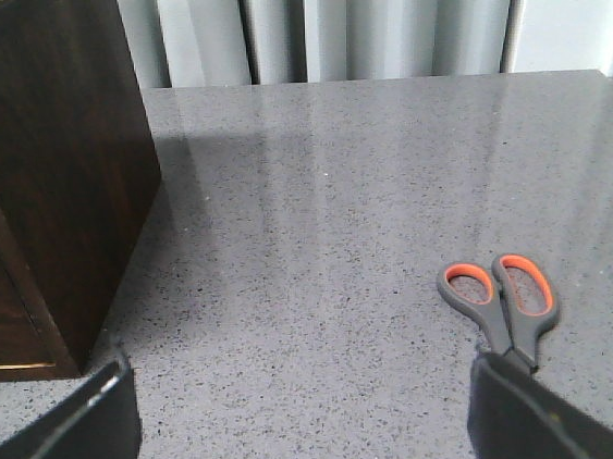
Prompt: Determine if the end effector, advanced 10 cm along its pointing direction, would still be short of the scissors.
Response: Yes

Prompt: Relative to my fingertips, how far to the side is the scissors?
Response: 13.6 cm right

